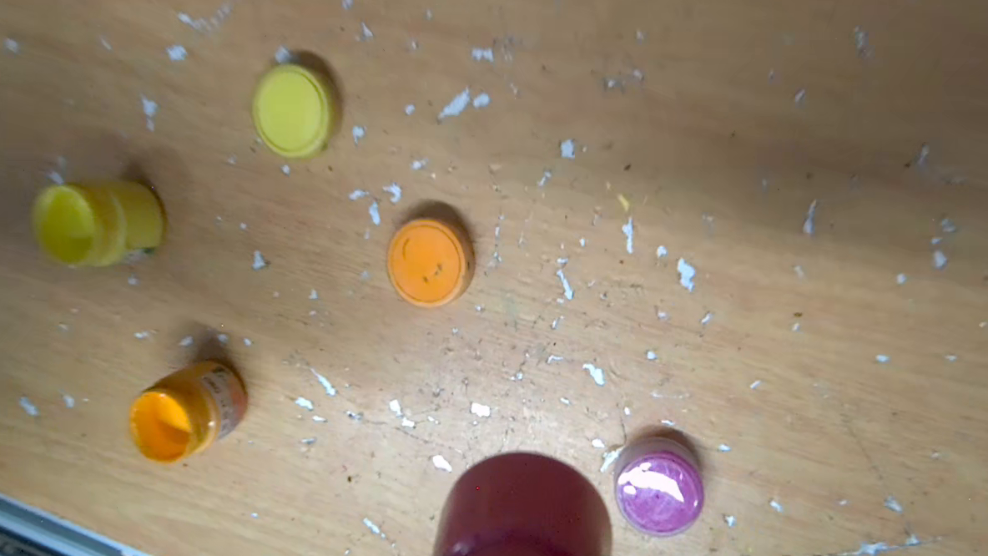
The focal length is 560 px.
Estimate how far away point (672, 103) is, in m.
0.199
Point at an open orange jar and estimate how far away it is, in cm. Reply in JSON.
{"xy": [186, 411], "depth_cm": 22.4}
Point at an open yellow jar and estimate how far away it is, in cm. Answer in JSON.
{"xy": [95, 224], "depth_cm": 21.8}
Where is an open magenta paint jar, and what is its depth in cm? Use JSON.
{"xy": [524, 502], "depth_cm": 9.0}
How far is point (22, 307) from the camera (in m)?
0.272
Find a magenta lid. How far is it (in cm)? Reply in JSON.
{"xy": [657, 492], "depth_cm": 21.1}
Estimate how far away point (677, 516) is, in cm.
21.1
